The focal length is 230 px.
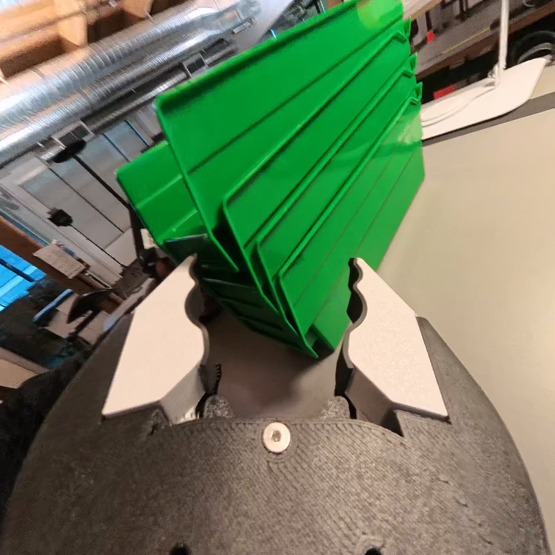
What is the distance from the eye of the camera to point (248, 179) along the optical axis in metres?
0.118

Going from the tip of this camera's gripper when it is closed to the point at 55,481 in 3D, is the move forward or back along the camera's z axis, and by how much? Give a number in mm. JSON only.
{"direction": "back", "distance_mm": 106}

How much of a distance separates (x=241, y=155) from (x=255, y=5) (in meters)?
7.491

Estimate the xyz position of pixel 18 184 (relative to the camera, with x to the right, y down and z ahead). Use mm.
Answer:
(-5172, -1857, 4653)

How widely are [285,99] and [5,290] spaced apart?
20.170ft

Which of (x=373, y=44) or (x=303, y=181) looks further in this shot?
(x=373, y=44)

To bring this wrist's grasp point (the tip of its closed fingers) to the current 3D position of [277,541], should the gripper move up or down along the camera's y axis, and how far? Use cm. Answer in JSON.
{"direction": "down", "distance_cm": 5.8}

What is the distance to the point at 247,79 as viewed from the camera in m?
0.115

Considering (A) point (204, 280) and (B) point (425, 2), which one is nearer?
(A) point (204, 280)

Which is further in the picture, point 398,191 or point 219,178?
point 398,191

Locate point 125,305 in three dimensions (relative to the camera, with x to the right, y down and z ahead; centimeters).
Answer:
(-44.1, 8.2, 67.4)

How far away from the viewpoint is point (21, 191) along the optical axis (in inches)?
185.79

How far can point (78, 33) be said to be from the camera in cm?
329.8

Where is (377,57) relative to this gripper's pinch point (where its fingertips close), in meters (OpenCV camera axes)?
(0.085, -0.168, 0.040)

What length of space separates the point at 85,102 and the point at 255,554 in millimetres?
5973

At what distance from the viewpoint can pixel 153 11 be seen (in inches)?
161.16

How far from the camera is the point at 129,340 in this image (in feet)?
0.250

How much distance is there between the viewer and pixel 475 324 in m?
0.156

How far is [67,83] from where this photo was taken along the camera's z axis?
346.2 centimetres

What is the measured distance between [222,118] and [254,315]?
133 millimetres

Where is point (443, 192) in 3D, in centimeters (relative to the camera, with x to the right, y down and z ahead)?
(18.8, -9.6, 26.4)

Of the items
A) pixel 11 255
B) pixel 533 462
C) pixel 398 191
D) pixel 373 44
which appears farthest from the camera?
pixel 11 255

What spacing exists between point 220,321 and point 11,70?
18.689 ft

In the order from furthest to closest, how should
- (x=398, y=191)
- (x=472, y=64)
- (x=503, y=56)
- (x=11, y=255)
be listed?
1. (x=11, y=255)
2. (x=472, y=64)
3. (x=503, y=56)
4. (x=398, y=191)

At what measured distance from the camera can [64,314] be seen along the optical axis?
10.189ft

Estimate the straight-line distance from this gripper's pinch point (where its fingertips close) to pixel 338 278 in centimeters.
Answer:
6.5

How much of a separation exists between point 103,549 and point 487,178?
1.158 ft
